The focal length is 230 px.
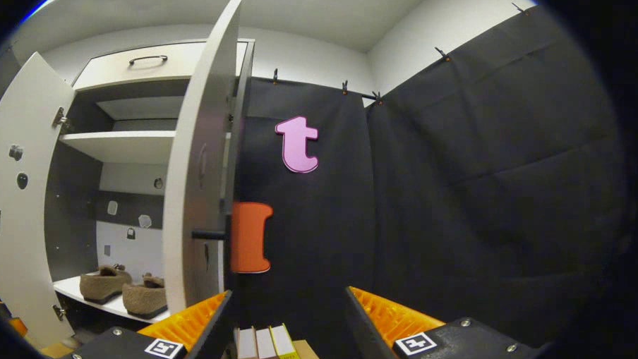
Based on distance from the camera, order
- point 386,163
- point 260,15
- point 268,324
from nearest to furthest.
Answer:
point 268,324, point 386,163, point 260,15

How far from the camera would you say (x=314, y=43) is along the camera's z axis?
5.454 ft

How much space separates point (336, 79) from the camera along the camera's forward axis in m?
1.587

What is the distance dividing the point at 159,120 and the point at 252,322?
3.031 feet

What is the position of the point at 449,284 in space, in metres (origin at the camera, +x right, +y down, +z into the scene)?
(0.459, 0.391, 0.595)

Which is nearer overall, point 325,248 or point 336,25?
point 325,248

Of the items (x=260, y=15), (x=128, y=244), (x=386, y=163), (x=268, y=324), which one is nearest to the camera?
(x=128, y=244)

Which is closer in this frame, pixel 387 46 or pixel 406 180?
pixel 406 180

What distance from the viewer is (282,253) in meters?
0.788

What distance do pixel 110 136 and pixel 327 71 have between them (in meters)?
1.605

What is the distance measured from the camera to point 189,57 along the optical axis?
1.339 ft

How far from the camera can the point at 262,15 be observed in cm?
137.3

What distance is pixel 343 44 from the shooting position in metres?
1.761

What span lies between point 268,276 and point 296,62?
1633mm

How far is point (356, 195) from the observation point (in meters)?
0.928

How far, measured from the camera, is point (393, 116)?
0.998m

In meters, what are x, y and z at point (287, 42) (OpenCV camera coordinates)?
(-0.216, -1.322, 1.575)

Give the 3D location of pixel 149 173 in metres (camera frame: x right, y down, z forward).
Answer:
(-0.537, -0.025, 0.571)

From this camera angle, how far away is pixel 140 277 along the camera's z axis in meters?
0.482

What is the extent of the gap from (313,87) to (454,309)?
123.6cm

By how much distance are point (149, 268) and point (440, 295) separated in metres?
0.974

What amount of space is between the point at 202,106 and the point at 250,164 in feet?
2.266
